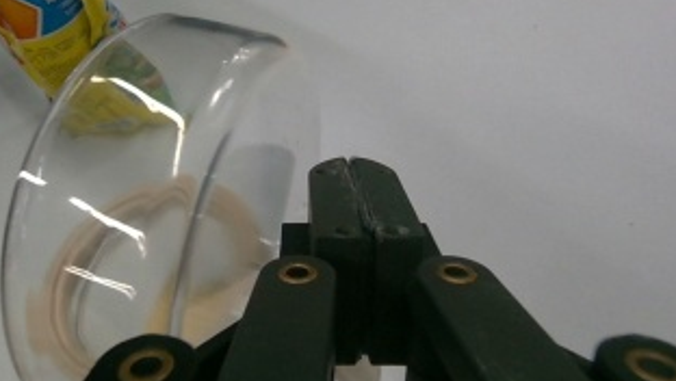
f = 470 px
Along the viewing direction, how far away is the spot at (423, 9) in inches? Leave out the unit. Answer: 13.5
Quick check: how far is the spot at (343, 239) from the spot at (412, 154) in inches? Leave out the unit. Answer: 7.9
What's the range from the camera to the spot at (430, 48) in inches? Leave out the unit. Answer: 12.6
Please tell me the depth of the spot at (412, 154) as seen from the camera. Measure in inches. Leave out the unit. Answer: 10.8
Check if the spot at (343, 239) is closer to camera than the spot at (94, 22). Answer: yes
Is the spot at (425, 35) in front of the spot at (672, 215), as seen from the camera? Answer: no
